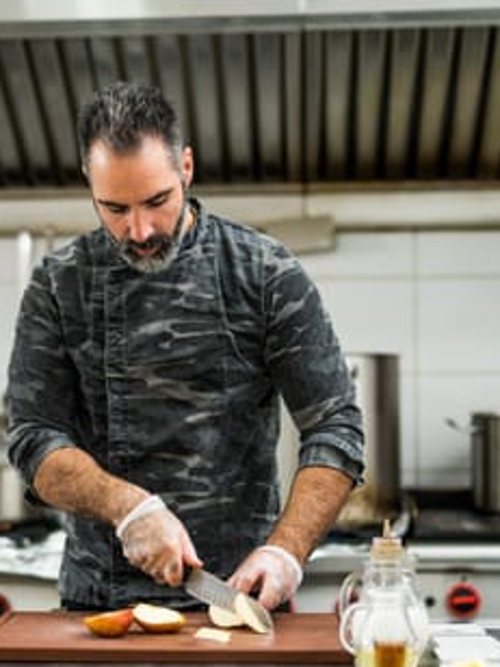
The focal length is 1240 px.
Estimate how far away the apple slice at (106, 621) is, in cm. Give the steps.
Edges: (85, 627), (134, 618)
Real span ≈ 8.4 cm
Apparent span = √((134 − 85)² + (627 − 618)²) = 50 px
Depth = focal length × real span ÷ apparent span = 1240 × 8.4 ÷ 50 = 208.3 cm
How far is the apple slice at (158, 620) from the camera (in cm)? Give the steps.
Edges: (132, 613), (186, 623)
Real span ≈ 9.3 cm
Apparent span = √((186 − 132)² + (623 − 613)²) = 55 px
Depth = focal length × real span ÷ apparent span = 1240 × 9.3 ÷ 55 = 209.7 cm
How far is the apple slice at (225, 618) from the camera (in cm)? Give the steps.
Edges: (208, 613), (243, 626)
Real span ≈ 6.6 cm
Apparent span = √((243 − 208)² + (626 − 613)²) = 37 px
Depth = focal length × real span ÷ apparent span = 1240 × 6.6 ÷ 37 = 221.2 cm
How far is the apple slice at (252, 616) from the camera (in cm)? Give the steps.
Edges: (234, 599), (272, 631)
Real span ≈ 8.5 cm
Apparent span = √((272 − 234)² + (631 − 599)²) = 50 px
Depth = focal length × real span ÷ apparent span = 1240 × 8.5 ÷ 50 = 210.8 cm
